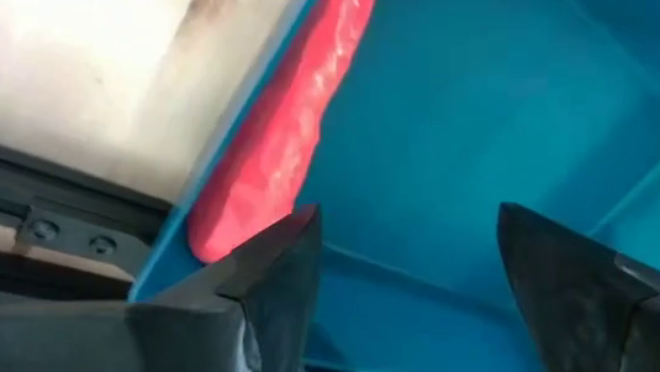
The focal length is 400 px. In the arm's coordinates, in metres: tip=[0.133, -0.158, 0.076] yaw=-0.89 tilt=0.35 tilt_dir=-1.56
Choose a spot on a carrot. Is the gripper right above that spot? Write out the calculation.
Carrot: at (297, 113)
Spot straight below the gripper: (344, 97)
Offset right in the picture ~ -0.024 m
Offset up in the picture ~ 0.012 m (measured in the arm's xy plane; from this camera angle, the point appears below the landing spot)
Picture right, in the arm's axes = (cos(yaw), sin(yaw)) = (cos(-0.89), sin(-0.89)) = (0.629, -0.777)
Picture up, in the arm's axes = (-sin(yaw), cos(yaw)) = (0.777, 0.629)
Move = offset right * picture right + offset up * picture up = -0.024 * (0.629, -0.777) + 0.012 * (0.777, 0.629) = (-0.006, 0.026) m
Target = tip + move = (0.133, -0.158) + (-0.006, 0.026) = (0.127, -0.132) m
Length of the move = sqrt((-0.006)**2 + 0.026**2) = 0.027 m
Lined up (within 0.02 m)? 0.027 >= 0.02, so no
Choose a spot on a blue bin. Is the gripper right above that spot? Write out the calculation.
Blue bin: at (494, 113)
Spot straight below the gripper: (344, 97)
Offset right in the picture ~ 0.076 m
Offset up in the picture ~ -0.017 m
Picture right, in the arm's axes = (cos(yaw), sin(yaw)) = (cos(-0.89), sin(-0.89)) = (0.629, -0.777)
Picture up, in the arm's axes = (-sin(yaw), cos(yaw)) = (0.777, 0.629)
Move = offset right * picture right + offset up * picture up = 0.076 * (0.629, -0.777) + (-0.017) * (0.777, 0.629) = (0.035, -0.070) m
Target = tip + move = (0.133, -0.158) + (0.035, -0.070) = (0.168, -0.228) m
Length of the move = sqrt(0.035**2 + (-0.070)**2) = 0.078 m
Lined up (within 0.02 m)? 0.078 >= 0.02, so no
